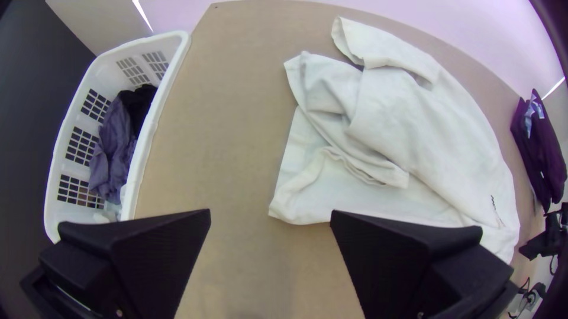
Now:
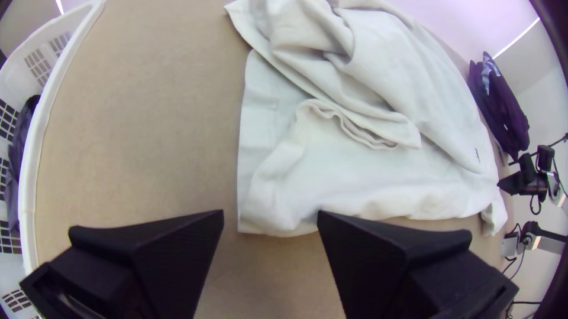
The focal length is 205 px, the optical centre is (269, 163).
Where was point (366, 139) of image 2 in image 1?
[363, 176]
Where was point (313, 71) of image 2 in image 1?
[329, 129]
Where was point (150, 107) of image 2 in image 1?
[231, 136]
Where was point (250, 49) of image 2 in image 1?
[297, 104]
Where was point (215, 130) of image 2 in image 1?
[268, 157]
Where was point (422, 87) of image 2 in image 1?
[417, 142]
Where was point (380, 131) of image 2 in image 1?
[370, 173]
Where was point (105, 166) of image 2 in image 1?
[200, 165]
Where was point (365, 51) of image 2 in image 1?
[362, 118]
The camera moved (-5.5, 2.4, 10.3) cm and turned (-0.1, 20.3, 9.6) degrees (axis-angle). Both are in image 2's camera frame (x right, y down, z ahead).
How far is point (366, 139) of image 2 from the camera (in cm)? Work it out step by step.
In image 1: (363, 176)
Lens distortion: too large to triangulate
Depth by eye ~ 16.1 cm
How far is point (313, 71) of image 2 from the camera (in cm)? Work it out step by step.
In image 1: (329, 129)
Lens distortion: too large to triangulate
Depth by eye ~ 14.3 cm
